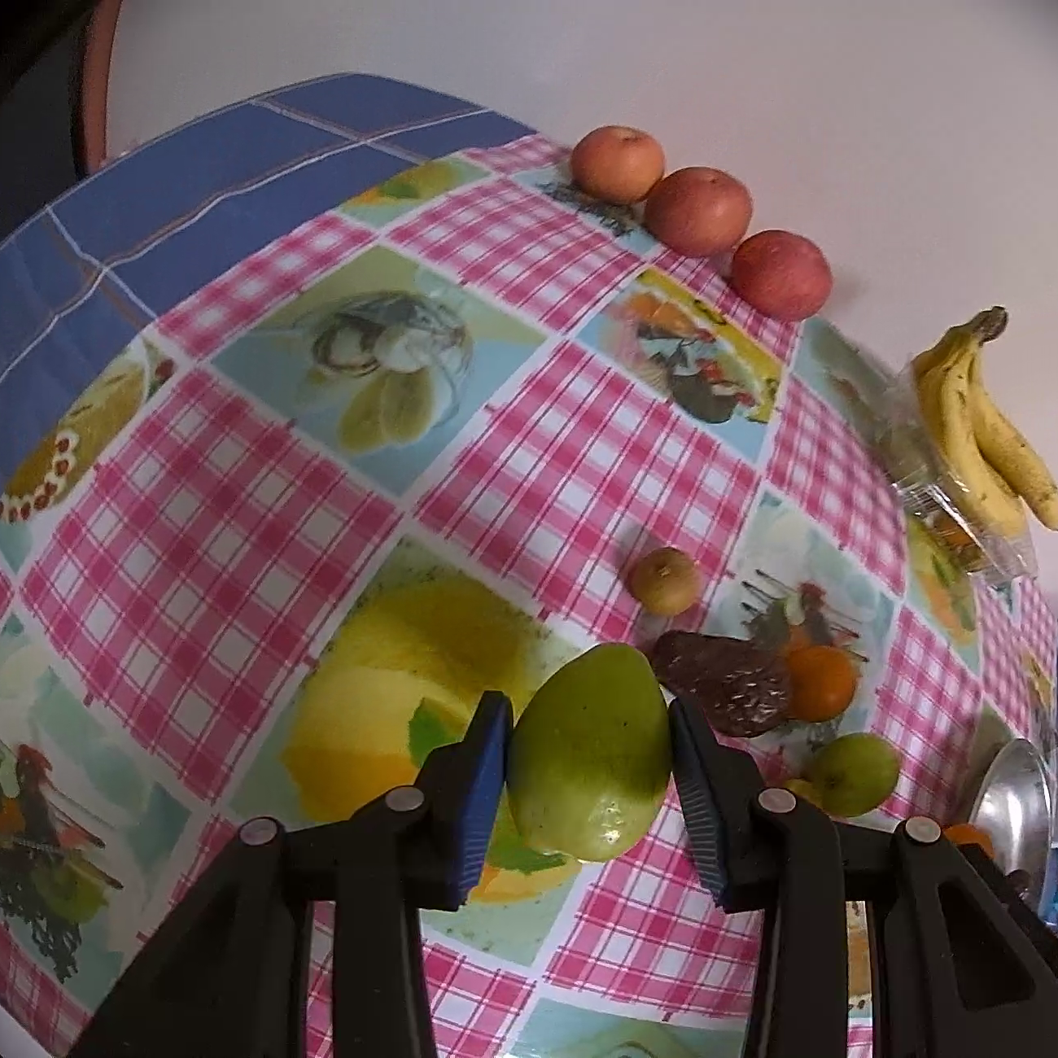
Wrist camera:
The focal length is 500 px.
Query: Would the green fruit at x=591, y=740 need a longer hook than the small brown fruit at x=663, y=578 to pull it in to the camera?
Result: no
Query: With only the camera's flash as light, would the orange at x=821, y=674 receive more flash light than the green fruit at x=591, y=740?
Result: no
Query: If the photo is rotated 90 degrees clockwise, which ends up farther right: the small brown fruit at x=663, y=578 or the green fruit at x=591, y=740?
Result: the small brown fruit
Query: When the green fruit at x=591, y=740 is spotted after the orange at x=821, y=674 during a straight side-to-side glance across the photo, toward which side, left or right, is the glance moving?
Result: left
